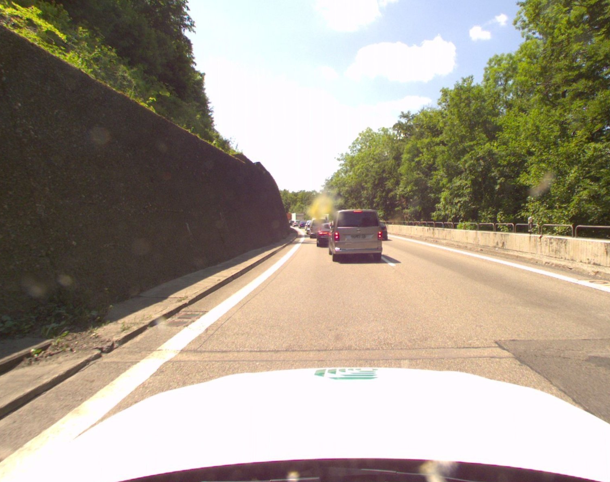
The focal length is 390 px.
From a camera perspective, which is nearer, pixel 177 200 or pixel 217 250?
pixel 177 200

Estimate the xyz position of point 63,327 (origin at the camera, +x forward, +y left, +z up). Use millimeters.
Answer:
(5462, 3070, -1086)

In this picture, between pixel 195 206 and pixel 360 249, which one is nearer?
pixel 195 206

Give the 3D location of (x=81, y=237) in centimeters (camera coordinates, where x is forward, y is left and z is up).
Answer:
(688, 364, 8)

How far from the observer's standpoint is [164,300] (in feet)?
24.9

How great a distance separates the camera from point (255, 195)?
79.8 ft

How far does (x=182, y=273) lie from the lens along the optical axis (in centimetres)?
1034

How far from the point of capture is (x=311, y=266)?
13.8 m

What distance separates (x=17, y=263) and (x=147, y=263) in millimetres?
3307

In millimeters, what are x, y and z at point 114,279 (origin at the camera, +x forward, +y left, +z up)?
(7365, 3315, -662)

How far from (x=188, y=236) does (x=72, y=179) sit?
4523 mm

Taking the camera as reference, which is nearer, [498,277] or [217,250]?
[498,277]

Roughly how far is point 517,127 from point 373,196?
50.4m

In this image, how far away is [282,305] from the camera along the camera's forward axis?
721 centimetres

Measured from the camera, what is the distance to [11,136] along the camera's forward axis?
602cm

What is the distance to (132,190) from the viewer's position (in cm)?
911

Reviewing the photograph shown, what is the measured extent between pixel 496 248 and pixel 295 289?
36.9 ft

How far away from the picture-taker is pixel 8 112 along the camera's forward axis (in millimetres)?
6110

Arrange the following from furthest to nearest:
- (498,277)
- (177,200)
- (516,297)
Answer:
(177,200) → (498,277) → (516,297)

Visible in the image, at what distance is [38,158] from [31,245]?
153cm

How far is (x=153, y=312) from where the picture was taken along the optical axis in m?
6.60

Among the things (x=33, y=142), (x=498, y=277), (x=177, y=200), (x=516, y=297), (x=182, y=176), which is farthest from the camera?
(x=182, y=176)

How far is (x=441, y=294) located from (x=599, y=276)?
4886mm
